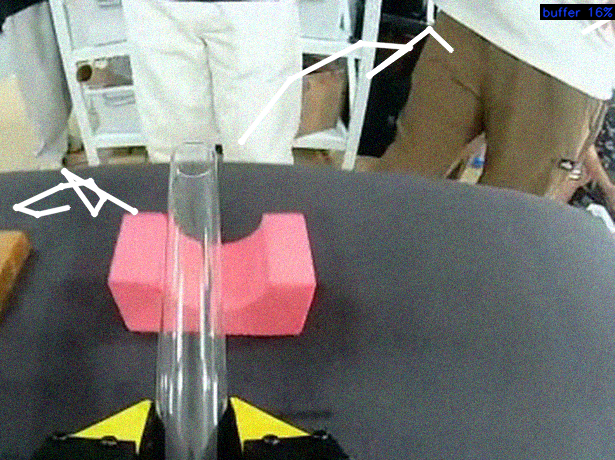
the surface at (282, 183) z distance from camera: 257 mm.
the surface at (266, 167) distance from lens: 268 mm.
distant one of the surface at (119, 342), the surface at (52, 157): The surface at (52, 157).
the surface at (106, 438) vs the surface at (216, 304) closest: The surface at (106, 438).
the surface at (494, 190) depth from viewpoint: 313 mm.
